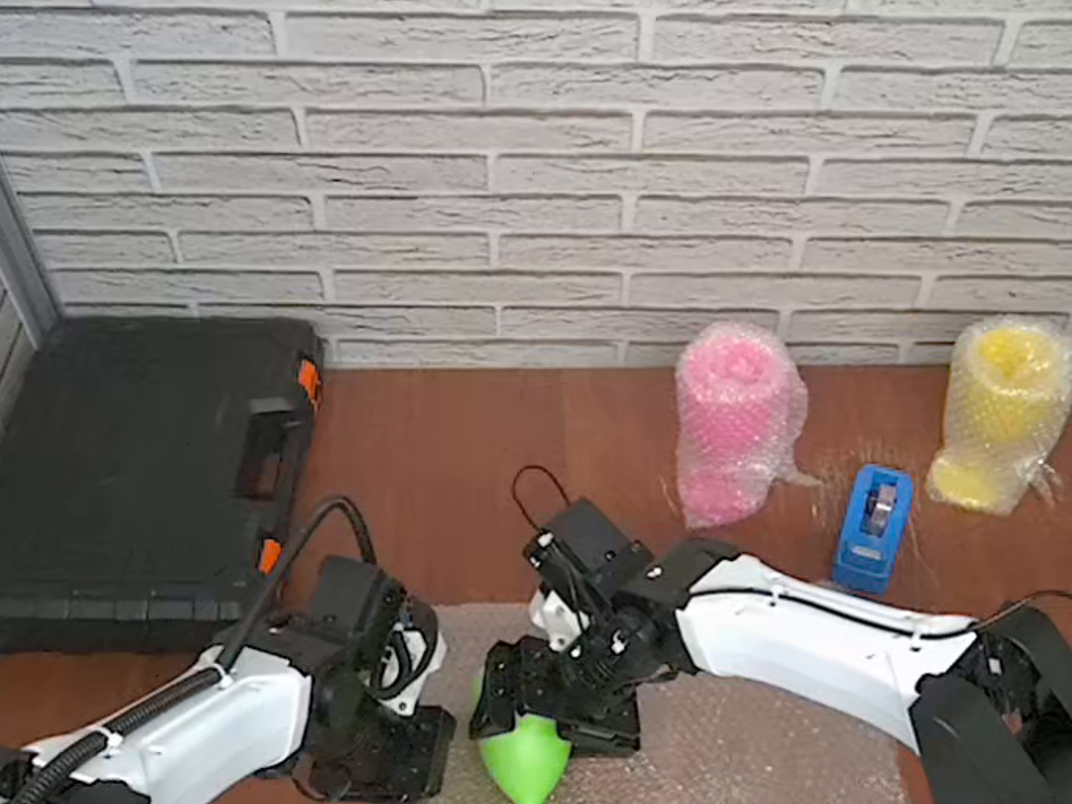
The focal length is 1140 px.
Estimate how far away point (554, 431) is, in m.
1.176
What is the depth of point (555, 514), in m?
0.789
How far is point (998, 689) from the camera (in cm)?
59.1
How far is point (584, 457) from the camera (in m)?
1.154
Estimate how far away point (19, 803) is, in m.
0.453
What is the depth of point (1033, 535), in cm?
111.1
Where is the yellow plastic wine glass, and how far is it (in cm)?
(1001, 407), 99.2 cm
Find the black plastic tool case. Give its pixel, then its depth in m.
(130, 492), 1.030 m
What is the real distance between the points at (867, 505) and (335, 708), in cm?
57.9
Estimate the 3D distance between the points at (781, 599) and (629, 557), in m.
0.150
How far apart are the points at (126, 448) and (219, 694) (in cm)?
55.4
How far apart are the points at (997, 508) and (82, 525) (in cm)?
84.6
